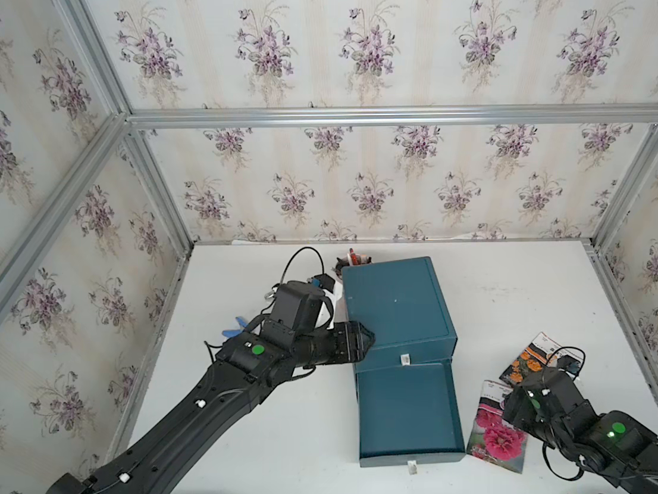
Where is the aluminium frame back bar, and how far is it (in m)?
(310, 113), 0.969 m
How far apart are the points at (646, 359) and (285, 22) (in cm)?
109.9
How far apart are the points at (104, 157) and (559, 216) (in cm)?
110.7
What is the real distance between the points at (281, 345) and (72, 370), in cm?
50.5
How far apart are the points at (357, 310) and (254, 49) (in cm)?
56.5
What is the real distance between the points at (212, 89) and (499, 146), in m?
0.668
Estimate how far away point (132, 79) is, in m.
0.905
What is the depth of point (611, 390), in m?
0.950
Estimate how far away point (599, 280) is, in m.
1.163
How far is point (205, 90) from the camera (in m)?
0.931
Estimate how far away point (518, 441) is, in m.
0.866
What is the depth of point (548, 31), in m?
0.865
